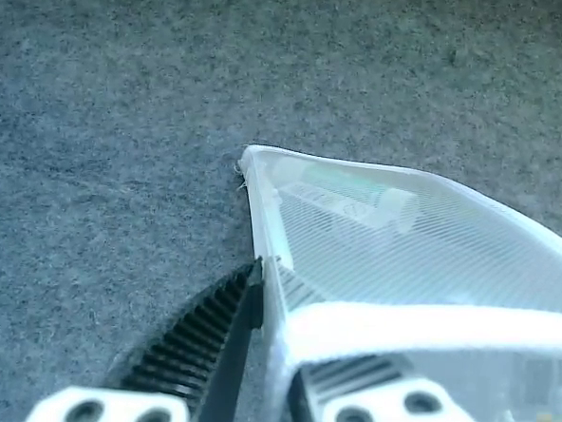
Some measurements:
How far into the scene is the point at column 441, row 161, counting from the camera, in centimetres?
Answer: 30.0 centimetres.
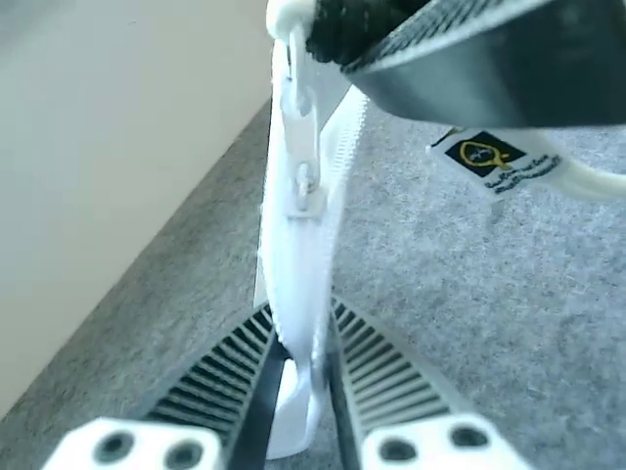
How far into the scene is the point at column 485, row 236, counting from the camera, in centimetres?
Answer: 27.6 centimetres.
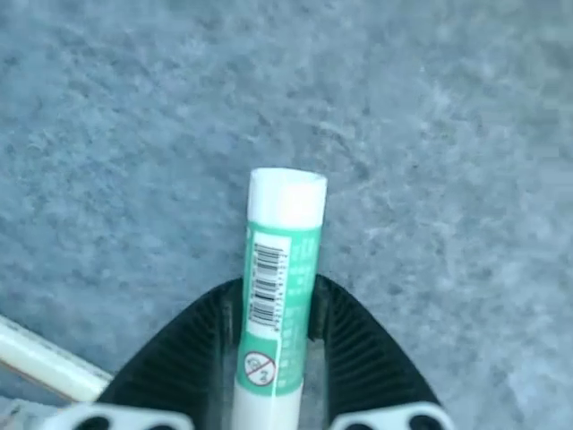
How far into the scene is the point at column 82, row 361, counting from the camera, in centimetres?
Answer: 12.6 centimetres.
